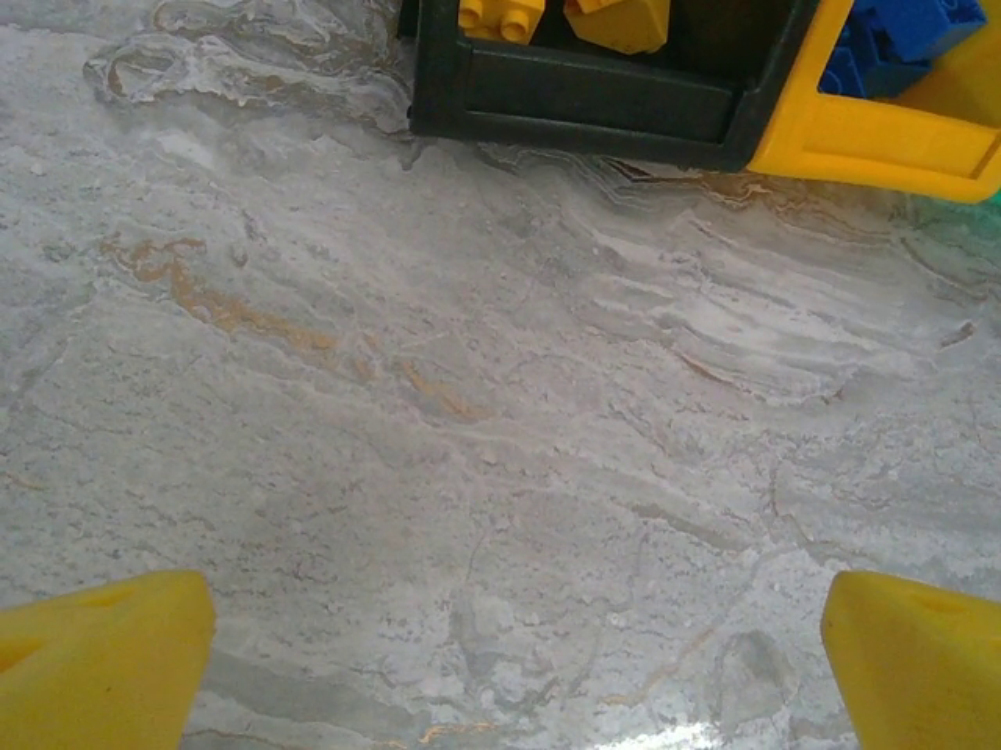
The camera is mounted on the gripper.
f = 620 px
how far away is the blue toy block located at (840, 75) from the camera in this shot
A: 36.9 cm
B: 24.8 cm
B
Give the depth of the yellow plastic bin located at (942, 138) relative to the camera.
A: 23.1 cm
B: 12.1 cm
A
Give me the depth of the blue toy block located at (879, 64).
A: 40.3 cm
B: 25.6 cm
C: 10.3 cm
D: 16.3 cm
B
